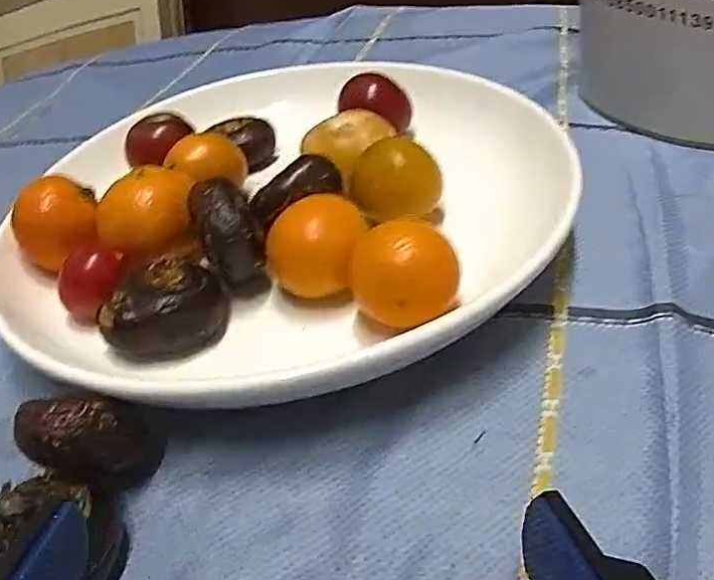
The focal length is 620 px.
The camera sees point (253,429) at a depth of 19cm.
Point (104,316) has a depth from the camera of 20cm.
Point (277,291) sits deeper in the scene than point (451,517), by 7cm.
distance from point (104,316) to point (243,435) is roughly 7cm
Point (243,435) lies at roughly 19cm from the camera.
Looking through the camera, point (697,11) is about 26cm away.
The range from the camera to point (180,499) is 17cm.
The vector from point (277,291) to point (253,429) has a length of 6cm.
